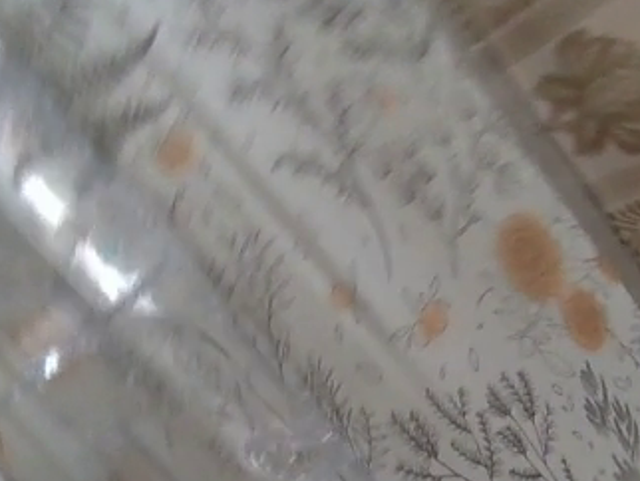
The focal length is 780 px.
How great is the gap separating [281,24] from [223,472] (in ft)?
0.56

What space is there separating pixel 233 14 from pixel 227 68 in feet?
0.08

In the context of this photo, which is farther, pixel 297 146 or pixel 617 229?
pixel 617 229

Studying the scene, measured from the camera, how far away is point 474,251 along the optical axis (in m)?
0.33

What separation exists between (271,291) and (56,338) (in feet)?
0.24

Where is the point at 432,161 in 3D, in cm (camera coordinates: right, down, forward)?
(4.8, -3.3, 33.0)

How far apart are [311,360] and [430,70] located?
0.483 feet

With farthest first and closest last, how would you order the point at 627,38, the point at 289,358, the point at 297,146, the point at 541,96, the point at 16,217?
the point at 541,96
the point at 627,38
the point at 297,146
the point at 289,358
the point at 16,217

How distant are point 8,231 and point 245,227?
0.08 metres

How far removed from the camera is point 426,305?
306mm

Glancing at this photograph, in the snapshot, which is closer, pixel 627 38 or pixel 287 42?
pixel 287 42

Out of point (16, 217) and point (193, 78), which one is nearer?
point (16, 217)

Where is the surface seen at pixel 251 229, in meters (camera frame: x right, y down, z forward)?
(-0.024, -0.004, 0.275)

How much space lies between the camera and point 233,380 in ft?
0.84

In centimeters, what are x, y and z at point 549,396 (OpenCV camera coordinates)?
(9.9, 6.7, 32.6)

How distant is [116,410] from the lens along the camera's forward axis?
0.764 ft

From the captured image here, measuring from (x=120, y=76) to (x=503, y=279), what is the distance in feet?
0.57

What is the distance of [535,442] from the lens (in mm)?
315

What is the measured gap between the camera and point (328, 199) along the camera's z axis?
11.68 inches

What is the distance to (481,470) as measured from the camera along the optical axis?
0.973 feet

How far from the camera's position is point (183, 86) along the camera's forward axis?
27.9 centimetres

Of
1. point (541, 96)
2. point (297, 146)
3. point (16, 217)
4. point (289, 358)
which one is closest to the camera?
point (16, 217)

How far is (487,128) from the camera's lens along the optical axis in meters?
0.35
